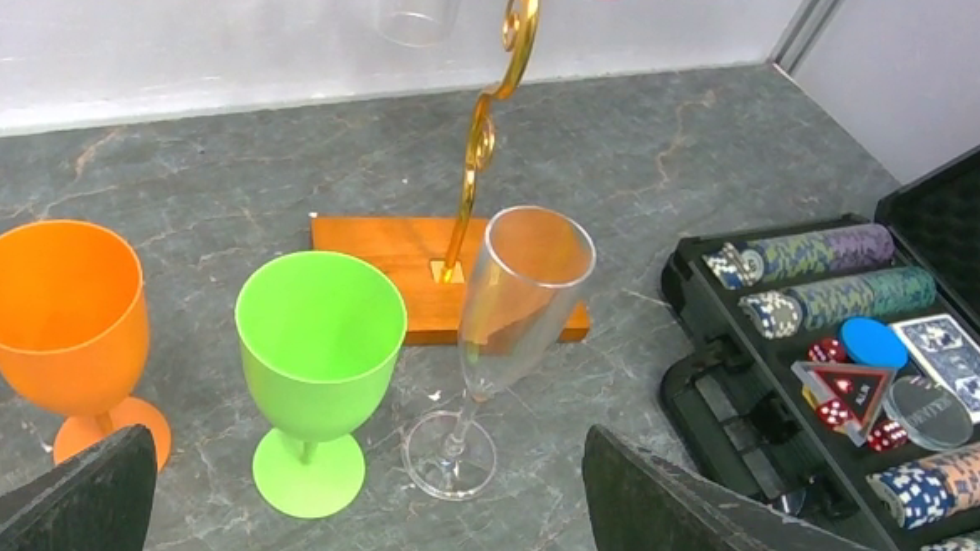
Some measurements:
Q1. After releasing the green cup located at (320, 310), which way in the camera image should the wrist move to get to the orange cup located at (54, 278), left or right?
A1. Left

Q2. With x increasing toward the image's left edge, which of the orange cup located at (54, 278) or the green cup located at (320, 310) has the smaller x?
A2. The green cup

